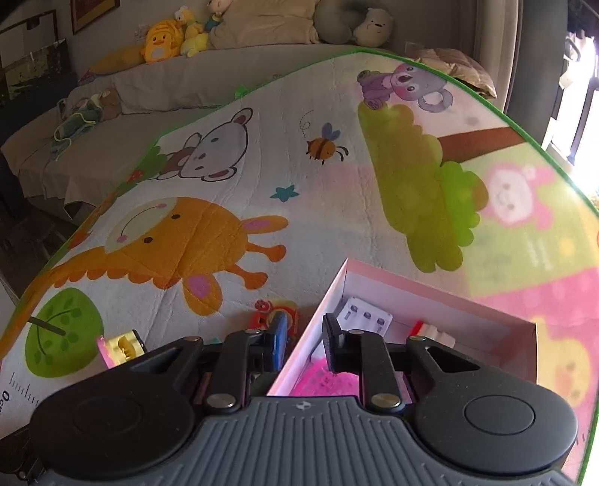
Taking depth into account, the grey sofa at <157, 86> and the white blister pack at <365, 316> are 147.1 centimetres apart.
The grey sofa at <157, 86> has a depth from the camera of 109.8 centimetres.
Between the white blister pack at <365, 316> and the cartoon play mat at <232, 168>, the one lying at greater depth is the cartoon play mat.
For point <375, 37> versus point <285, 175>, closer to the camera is point <285, 175>.
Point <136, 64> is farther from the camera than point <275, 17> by 27.0 centimetres.
